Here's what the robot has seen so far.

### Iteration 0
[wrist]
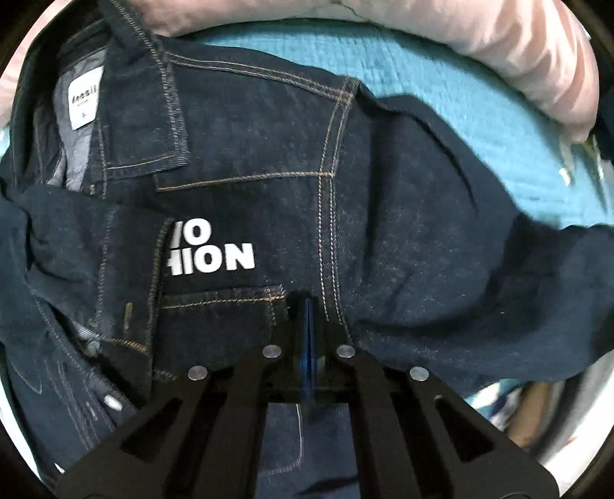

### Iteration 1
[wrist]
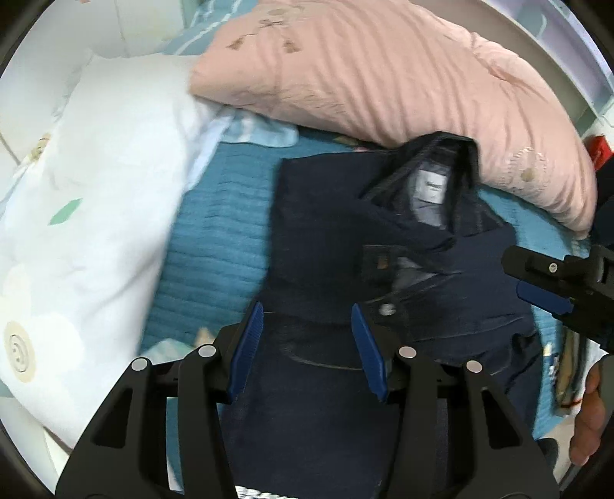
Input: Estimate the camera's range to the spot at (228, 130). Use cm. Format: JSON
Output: {"estimate_cm": 35.3}
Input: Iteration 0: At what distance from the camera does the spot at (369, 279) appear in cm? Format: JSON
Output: {"estimate_cm": 13.6}
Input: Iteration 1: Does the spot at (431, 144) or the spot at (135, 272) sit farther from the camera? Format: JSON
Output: {"estimate": "spot at (431, 144)"}
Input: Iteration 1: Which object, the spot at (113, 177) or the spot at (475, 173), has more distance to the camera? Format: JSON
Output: {"estimate": "spot at (475, 173)"}
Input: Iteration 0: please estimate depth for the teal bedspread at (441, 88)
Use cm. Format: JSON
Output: {"estimate_cm": 16.6}
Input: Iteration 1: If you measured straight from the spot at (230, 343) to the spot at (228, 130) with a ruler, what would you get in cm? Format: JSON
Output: {"estimate_cm": 38.0}
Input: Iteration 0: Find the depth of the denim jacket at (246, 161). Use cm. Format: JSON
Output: {"estimate_cm": 12.9}
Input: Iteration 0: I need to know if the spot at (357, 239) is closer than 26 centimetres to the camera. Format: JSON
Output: {"estimate": true}
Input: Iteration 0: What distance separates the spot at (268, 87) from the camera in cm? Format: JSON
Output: {"estimate_cm": 13.0}
